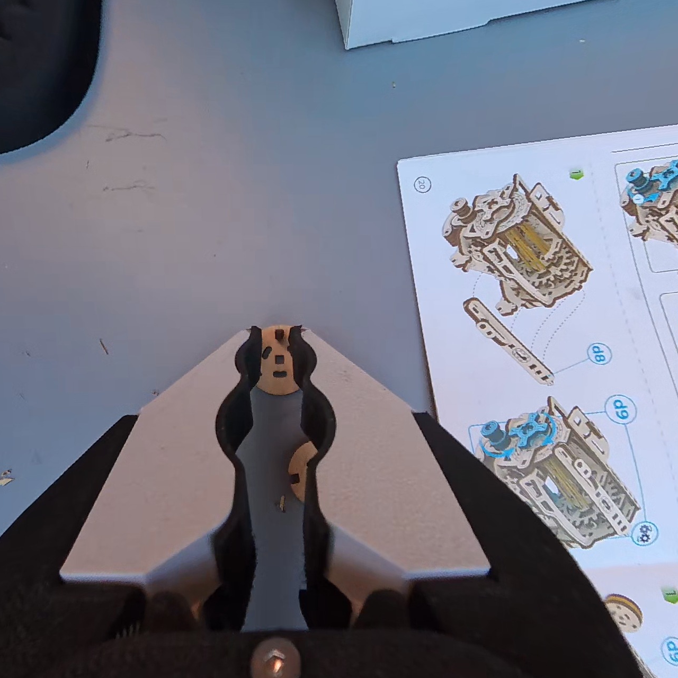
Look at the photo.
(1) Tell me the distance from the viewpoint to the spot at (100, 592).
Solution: 5.5 cm
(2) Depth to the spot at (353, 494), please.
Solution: 7.6 cm
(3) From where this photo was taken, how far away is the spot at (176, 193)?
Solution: 16.7 cm
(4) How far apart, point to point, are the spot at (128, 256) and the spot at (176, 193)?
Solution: 3.2 cm
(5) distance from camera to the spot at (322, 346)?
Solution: 12.1 cm
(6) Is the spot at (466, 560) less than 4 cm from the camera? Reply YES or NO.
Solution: NO
